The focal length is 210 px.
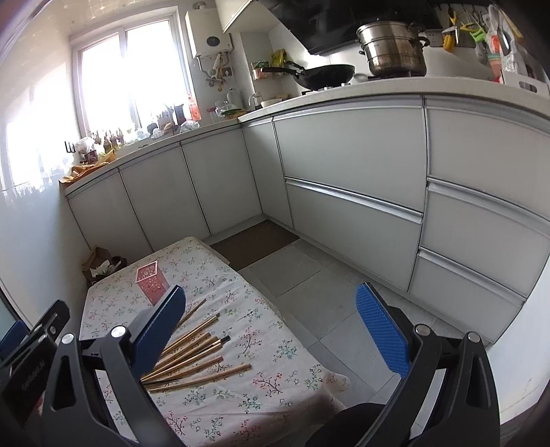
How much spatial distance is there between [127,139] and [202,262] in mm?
1435

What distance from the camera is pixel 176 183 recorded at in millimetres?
1156

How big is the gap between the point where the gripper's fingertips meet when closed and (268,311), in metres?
0.367

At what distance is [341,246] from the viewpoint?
0.906 meters

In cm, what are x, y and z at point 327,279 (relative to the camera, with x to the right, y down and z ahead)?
(26.4, 23.9, 94.1)

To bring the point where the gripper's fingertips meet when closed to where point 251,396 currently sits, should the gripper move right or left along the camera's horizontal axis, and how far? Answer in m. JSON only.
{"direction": "left", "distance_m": 0.036}

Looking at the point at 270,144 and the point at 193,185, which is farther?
the point at 193,185

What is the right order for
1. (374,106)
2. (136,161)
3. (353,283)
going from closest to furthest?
1. (374,106)
2. (353,283)
3. (136,161)

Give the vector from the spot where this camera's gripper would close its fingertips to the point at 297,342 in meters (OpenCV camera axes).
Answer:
(0.052, 0.190, 0.244)

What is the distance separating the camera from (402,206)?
21.53 inches

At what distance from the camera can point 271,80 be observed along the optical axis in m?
1.412

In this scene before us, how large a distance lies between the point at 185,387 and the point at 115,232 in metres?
1.093

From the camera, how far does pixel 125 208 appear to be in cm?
103.2

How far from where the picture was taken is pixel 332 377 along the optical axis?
32.1 cm

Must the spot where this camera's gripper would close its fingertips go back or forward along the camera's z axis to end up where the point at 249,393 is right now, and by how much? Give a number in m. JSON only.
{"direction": "forward", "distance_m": 0.160}

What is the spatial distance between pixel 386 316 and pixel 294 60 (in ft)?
5.751

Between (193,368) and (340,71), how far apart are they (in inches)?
47.71

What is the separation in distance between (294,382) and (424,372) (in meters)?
0.335

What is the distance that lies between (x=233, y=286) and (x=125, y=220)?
92.5cm

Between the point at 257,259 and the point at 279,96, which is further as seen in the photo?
the point at 279,96

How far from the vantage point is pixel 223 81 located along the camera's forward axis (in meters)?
1.509

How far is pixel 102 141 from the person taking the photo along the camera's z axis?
121.3 cm

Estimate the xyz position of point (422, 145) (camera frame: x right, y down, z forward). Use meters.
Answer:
(0.385, -0.208, 0.406)

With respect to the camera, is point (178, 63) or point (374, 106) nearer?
point (374, 106)

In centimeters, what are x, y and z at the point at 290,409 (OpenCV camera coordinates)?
(3.2, 29.7, 25.2)

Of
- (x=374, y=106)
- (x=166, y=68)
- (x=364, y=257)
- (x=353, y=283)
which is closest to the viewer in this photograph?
(x=374, y=106)

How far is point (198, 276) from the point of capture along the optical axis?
64.1cm
